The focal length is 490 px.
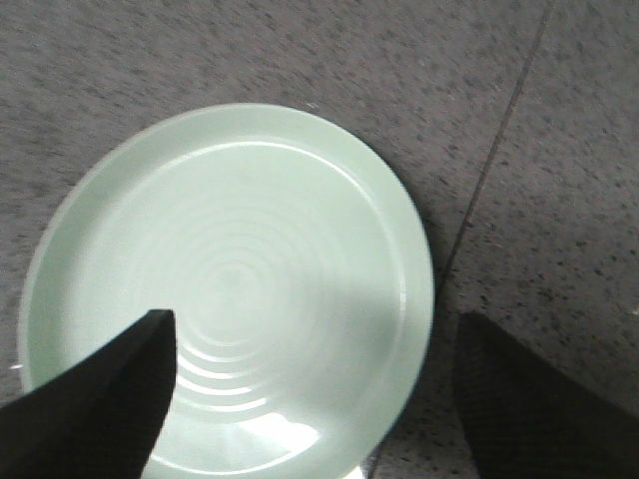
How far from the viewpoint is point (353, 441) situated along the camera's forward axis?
8.12 inches

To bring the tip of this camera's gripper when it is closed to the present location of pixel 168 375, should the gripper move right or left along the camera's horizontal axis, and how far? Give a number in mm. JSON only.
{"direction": "left", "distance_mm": 33}

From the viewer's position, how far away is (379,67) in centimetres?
26.5

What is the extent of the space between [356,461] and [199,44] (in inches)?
9.02

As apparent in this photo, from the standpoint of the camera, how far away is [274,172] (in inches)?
9.87

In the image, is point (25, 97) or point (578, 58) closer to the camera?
point (578, 58)

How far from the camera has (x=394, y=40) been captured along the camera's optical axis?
26.8cm

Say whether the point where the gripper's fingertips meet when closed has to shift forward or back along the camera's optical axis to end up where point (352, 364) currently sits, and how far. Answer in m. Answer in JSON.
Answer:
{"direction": "forward", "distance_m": 0.102}

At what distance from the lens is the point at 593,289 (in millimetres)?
222

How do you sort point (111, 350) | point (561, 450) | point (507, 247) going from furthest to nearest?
point (507, 247) > point (111, 350) > point (561, 450)

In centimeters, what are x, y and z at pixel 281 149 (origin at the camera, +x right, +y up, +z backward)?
(-2.0, 3.8, -25.2)

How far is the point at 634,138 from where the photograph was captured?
23.8 cm

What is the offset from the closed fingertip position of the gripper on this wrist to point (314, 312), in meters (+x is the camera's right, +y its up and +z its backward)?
(-0.003, -0.012, -0.111)

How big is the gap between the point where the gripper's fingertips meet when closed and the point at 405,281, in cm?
10.9

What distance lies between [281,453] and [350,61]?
197mm

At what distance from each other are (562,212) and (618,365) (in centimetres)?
7.0

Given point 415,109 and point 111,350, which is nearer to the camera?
point 111,350

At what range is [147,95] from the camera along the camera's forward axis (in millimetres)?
276

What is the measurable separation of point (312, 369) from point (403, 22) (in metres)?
0.189

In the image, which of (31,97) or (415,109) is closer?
(415,109)

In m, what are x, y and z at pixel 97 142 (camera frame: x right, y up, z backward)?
(-0.121, 0.044, -0.272)

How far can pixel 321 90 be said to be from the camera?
26.4 centimetres

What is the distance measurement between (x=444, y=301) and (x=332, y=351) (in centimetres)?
5.6

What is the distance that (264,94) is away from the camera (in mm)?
267

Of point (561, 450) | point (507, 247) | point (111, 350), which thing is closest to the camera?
point (561, 450)

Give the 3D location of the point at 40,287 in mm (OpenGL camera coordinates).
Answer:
(-137, -32, -245)

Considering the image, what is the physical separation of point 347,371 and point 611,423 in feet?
0.511
